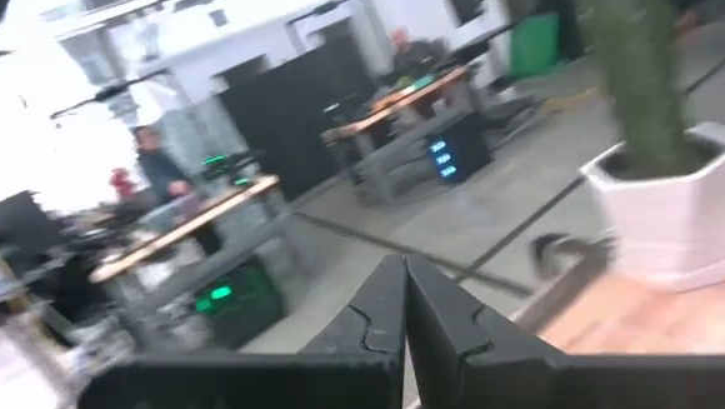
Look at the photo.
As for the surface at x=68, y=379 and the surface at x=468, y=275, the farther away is the surface at x=68, y=379.
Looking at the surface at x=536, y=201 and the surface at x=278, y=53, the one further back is the surface at x=278, y=53.
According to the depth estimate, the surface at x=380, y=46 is 4.26 metres from the camera.
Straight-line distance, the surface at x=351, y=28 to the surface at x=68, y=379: 3.87 metres.
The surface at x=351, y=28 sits 4.12 metres from the camera.
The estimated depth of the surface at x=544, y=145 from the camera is 3.39 metres.
